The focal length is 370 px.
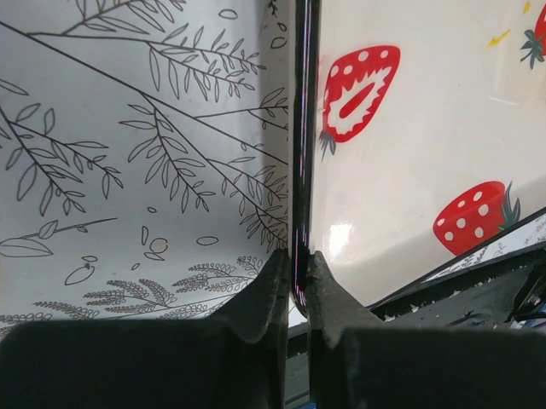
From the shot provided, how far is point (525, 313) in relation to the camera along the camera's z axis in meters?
0.39

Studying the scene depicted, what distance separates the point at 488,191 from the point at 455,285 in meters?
0.09

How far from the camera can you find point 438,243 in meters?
0.21

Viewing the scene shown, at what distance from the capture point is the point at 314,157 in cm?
13.0

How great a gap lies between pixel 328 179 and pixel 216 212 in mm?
45

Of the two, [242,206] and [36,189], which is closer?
[36,189]

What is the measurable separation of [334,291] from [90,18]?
0.09m

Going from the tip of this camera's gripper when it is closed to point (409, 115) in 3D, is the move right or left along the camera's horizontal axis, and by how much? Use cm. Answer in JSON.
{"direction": "right", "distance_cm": 4.6}

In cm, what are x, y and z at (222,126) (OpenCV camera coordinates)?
(-1.5, -2.3, 11.1)

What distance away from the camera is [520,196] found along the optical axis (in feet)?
0.79

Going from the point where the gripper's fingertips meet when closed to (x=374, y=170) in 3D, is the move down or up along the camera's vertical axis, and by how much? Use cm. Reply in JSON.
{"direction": "up", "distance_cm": 3.5}

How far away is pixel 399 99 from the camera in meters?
0.14

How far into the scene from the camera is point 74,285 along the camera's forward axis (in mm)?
114

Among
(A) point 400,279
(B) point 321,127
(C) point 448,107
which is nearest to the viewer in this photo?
(B) point 321,127

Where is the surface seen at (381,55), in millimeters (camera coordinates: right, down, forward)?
(38, -51, 124)

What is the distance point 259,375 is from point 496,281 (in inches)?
12.87

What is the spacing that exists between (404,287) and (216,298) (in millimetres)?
136

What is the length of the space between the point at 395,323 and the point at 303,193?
0.16m

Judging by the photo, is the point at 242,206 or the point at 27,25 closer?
the point at 27,25

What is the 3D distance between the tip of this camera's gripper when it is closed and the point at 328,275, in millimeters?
42

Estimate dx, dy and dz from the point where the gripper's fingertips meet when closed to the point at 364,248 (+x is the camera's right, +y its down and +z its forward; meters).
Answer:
(0.036, 0.001, 0.031)

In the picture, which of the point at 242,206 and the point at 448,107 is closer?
the point at 242,206

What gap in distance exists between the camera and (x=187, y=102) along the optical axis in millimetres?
102

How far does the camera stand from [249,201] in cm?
13.0

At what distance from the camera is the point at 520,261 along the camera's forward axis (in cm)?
32.0

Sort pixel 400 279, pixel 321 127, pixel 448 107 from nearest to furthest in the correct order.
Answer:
pixel 321 127 < pixel 448 107 < pixel 400 279

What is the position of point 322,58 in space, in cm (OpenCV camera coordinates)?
(1.5, -4.5, 11.3)
